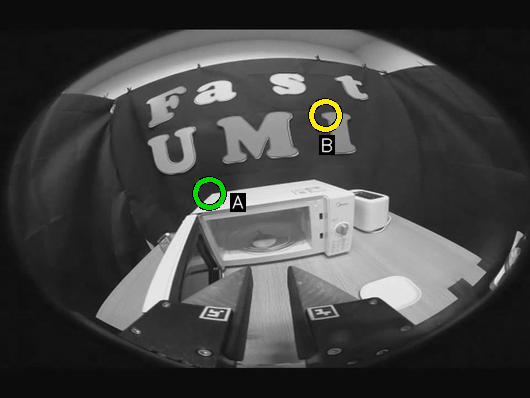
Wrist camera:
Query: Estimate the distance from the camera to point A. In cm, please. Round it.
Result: 91 cm.
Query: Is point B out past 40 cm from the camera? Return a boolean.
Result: True
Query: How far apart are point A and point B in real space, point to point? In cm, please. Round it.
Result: 75 cm.
